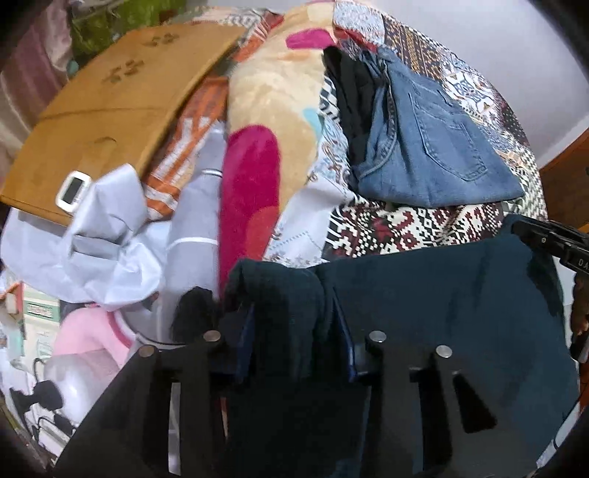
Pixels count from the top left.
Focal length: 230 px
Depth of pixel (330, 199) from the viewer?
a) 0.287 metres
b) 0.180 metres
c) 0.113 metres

b) 0.180 metres

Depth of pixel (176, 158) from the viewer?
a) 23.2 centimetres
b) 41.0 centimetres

a) 23.2 centimetres

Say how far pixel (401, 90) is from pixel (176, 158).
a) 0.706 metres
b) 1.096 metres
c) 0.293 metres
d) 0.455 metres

c) 0.293 metres

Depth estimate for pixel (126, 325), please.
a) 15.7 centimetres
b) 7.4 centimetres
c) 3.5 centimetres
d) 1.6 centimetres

a) 15.7 centimetres

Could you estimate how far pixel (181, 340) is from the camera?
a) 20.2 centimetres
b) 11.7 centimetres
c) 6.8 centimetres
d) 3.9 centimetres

b) 11.7 centimetres

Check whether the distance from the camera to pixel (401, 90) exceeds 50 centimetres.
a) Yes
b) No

b) No

